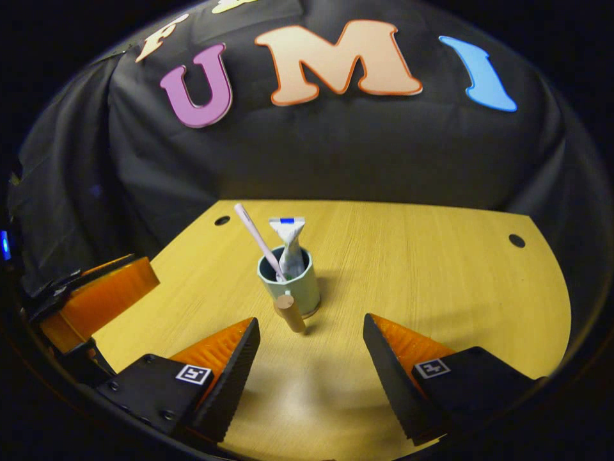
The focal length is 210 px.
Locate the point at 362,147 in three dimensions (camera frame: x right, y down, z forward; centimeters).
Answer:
(14.4, -24.5, 47.9)

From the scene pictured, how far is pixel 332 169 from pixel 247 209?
0.317 m

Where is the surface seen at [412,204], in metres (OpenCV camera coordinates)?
(0.299, -0.085, 0.526)

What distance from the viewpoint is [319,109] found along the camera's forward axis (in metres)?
0.431

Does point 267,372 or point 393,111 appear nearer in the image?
point 267,372

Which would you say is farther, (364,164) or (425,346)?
(364,164)

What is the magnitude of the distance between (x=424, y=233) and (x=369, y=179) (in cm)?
23.0

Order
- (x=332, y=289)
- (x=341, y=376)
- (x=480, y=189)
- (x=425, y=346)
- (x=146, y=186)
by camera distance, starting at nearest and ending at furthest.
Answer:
(x=425, y=346)
(x=341, y=376)
(x=332, y=289)
(x=480, y=189)
(x=146, y=186)

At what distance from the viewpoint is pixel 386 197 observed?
0.565 m

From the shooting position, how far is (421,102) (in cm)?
34.0

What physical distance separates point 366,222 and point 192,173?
671 mm

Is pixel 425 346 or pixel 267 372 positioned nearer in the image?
pixel 425 346

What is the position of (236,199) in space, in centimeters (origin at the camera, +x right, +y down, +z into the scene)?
(-27.5, -13.8, 75.9)

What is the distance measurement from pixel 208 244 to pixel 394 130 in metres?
0.603

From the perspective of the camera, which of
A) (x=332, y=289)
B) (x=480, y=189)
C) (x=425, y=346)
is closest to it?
(x=425, y=346)

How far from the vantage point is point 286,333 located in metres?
0.285

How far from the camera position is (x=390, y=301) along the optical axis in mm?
296

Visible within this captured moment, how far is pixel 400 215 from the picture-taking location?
0.491 m

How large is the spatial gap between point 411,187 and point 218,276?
565 mm

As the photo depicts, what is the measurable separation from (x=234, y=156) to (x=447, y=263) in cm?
67.0

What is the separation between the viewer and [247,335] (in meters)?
0.109

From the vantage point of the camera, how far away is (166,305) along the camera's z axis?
14.10 inches

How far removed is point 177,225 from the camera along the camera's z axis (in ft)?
2.816
